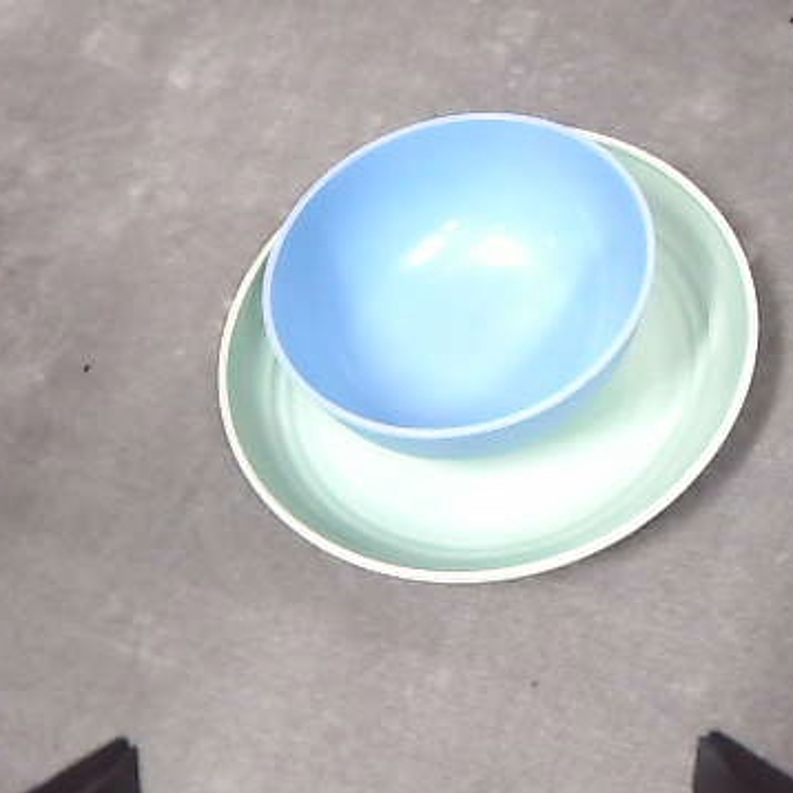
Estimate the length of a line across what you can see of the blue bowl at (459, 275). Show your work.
Physical size ≈ 13.4 cm
Edge pixels: (330, 410), (596, 144)
Apparent size = √((596 − 330)² + (410 − 144)²) = 376 px
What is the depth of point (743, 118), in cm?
42.1
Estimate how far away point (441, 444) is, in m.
0.335
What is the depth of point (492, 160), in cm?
39.0
